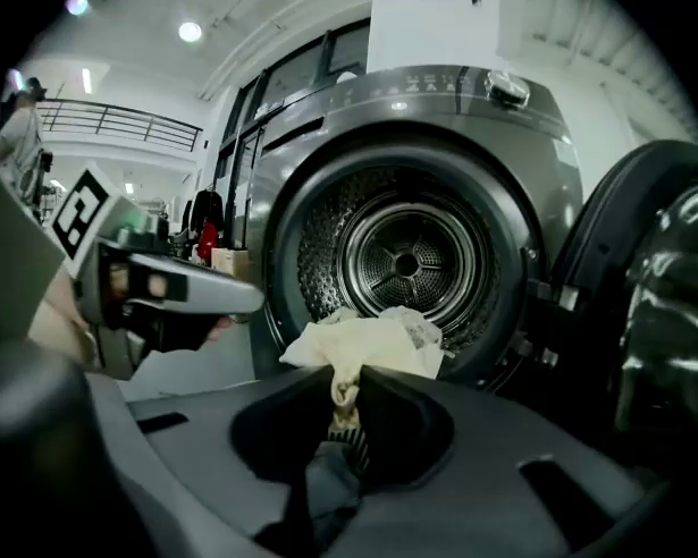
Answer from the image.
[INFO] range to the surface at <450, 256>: 59.4 centimetres
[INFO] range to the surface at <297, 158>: 25.9 centimetres
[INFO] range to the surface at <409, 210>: 62.3 centimetres
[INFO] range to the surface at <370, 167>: 22.7 centimetres
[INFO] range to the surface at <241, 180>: 233.9 centimetres
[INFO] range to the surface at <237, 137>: 224.3 centimetres
